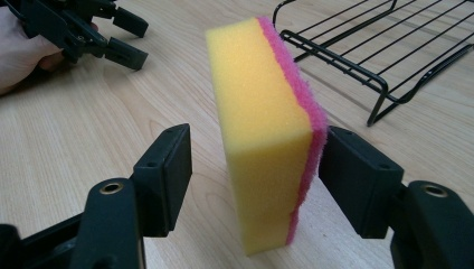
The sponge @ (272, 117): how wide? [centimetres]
about 2.8cm
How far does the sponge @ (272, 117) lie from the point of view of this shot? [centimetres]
about 6.9cm
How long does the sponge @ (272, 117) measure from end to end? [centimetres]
about 11.1cm
